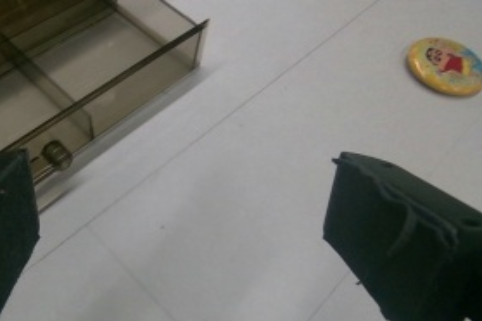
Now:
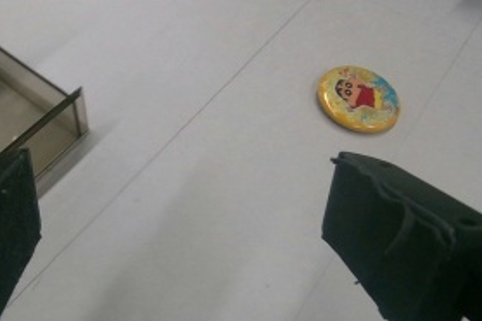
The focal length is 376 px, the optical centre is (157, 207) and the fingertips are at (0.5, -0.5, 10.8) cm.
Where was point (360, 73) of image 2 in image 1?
[449, 44]
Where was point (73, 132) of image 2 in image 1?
[187, 64]
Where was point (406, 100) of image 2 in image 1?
out of view
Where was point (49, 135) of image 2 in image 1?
[163, 65]
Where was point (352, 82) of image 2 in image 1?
[442, 50]
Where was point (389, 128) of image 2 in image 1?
[475, 93]
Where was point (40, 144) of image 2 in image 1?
[151, 74]
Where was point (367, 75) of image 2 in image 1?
[456, 46]
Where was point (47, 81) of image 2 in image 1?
[178, 12]
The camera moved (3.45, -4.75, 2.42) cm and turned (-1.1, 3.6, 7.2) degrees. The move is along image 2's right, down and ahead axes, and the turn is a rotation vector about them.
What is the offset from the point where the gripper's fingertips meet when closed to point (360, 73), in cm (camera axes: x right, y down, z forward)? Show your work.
Same point in image 1: (449, 44)
Lens distortion: small
With the camera's turn undone = (449, 44) rotated by (1.1, -3.6, -7.2) degrees = (393, 10)
Disparity in y = 10 − 73 = -63 px
Pixels from centre = 10 − 207 = -197 px
Depth = (focal length × move down − pixels from centre × move ahead) ÷ disparity = (376 × (-4.75) − (-197) × 2.42) ÷ (-63) = (-1786 − (-476.74)) ÷ (-63) = -1309.26 ÷ (-63) = 20.8 cm
Right of the camera = (x − centre x) × depth ÷ focal length = (360 − 157) × 20.8 ÷ 376 = 11.2 cm
Down from the camera = (y − centre y) × depth ÷ focal length = (73 − 207) × 20.8 ÷ 376 = -7.4 cm
Offset = (right, down, depth) − fingertips = (11.2, -7.4, 20.8) − (0.5, -0.5, 10.8) = (10.7, -6.9, 10.0) cm
Between the fingers? no
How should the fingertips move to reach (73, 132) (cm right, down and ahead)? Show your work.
Same point in image 1: (187, 64)
Lens distortion: small
With the camera's turn undone = (187, 64) rotated by (1.1, -3.6, -7.2) degrees = (145, 55)
Disparity in y = 55 − 132 = -77 px
Pixels from centre = 55 − 207 = -152 px
Depth = (focal length × move down − pixels from centre × move ahead) ÷ disparity = (376 × (-4.75) − (-152) × 2.42) ÷ (-77) = (-1786 − (-367.84)) ÷ (-77) = -1418.16 ÷ (-77) = 18.4 cm
Right of the camera = (x − centre x) × depth ÷ focal length = (73 − 157) × 18.4 ÷ 376 = -4.1 cm
Down from the camera = (y − centre y) × depth ÷ focal length = (132 − 207) × 18.4 ÷ 376 = -3.7 cm
Offset = (right, down, depth) − fingertips = (-4.1, -3.7, 18.4) − (0.5, -0.5, 10.8) = (-4.6, -3.2, 7.6) cm
Between the fingers? no
